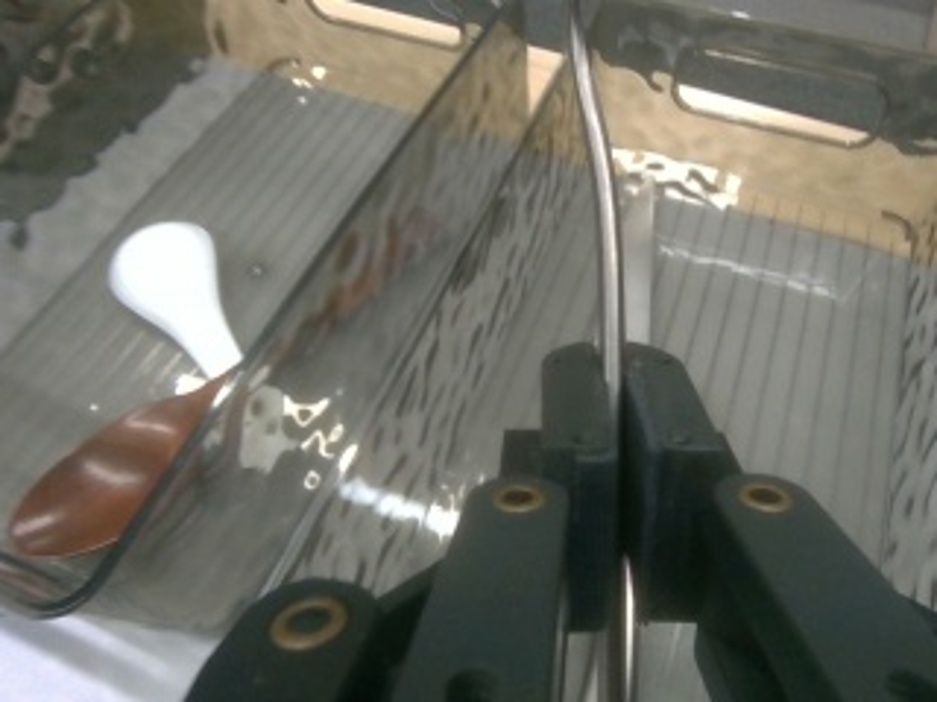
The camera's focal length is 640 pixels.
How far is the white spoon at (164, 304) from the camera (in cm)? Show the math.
Physical span: about 3.4 cm
Opposite edges: (133, 312), (219, 292)
Span in pixels = sqrt((219 - 133)^2 + (312 - 292)^2) = 88 px
Distance from the camera = focal length * physical span / span in pixels = 640 * 3.4 / 88 = 24.7 cm
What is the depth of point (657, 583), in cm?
7.9
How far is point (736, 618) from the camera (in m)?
0.07
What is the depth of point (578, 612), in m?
0.08
